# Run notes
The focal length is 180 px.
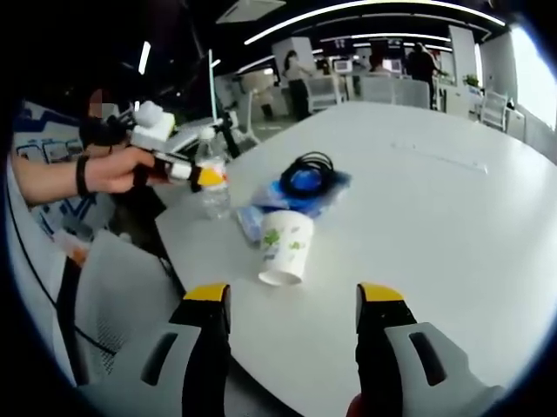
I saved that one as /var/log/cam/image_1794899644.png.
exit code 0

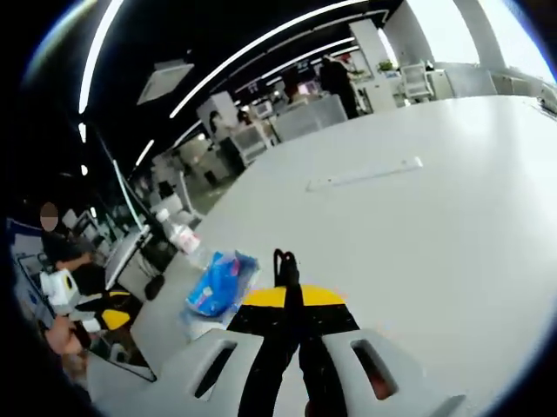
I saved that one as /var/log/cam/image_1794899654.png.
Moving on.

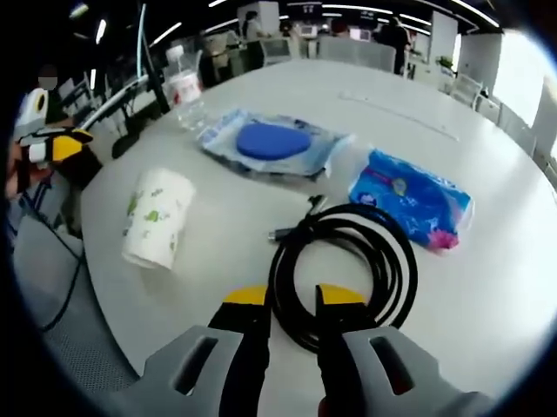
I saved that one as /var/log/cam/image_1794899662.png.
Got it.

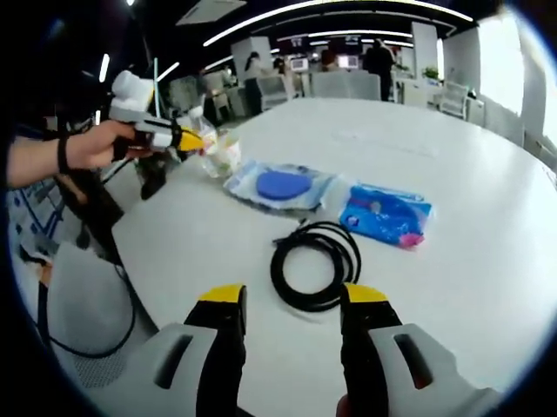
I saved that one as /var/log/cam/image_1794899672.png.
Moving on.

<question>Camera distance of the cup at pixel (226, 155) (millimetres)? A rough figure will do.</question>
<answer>366</answer>
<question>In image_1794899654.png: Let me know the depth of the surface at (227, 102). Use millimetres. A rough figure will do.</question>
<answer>3878</answer>
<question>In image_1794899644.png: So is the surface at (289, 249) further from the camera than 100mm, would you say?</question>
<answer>Yes.</answer>
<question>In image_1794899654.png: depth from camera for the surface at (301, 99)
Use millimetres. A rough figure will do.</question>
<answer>2254</answer>
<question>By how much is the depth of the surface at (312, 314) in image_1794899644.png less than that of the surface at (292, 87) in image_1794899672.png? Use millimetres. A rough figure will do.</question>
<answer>2108</answer>
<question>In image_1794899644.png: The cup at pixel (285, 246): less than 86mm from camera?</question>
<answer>No.</answer>
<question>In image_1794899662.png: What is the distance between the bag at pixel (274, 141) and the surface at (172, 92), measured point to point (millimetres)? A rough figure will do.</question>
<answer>223</answer>
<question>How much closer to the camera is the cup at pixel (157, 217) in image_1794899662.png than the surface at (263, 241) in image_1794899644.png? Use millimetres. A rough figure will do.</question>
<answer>104</answer>
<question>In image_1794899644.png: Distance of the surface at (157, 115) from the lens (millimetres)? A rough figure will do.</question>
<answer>206</answer>
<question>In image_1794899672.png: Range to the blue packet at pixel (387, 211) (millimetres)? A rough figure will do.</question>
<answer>243</answer>
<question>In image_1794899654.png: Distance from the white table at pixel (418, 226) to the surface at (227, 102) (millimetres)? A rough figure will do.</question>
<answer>4737</answer>
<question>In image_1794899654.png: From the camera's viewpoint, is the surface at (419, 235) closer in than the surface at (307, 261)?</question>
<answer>Yes.</answer>
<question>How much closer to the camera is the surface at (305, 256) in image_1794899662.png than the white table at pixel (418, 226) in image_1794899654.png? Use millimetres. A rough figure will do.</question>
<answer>87</answer>
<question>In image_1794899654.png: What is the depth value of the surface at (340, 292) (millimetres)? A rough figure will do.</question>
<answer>220</answer>
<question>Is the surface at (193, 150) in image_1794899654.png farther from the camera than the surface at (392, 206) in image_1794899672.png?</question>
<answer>Yes.</answer>
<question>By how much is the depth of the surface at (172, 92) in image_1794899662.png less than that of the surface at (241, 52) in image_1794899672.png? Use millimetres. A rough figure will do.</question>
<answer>2785</answer>
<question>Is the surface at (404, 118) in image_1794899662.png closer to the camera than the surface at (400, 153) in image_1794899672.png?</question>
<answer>Yes.</answer>
